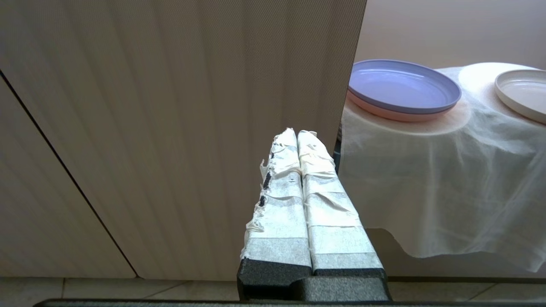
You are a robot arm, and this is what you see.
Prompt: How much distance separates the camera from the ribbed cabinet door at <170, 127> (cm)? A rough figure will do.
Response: The ribbed cabinet door at <170, 127> sits about 36 cm away.

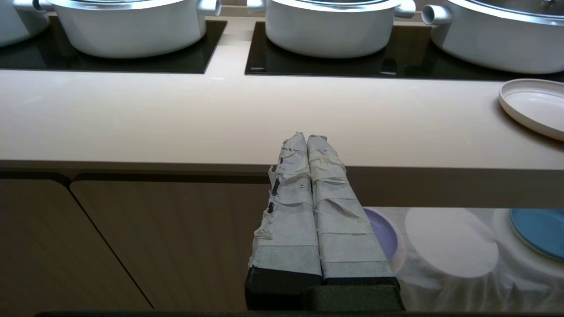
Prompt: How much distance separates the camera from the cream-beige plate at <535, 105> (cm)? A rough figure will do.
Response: The cream-beige plate at <535, 105> sits about 52 cm away.

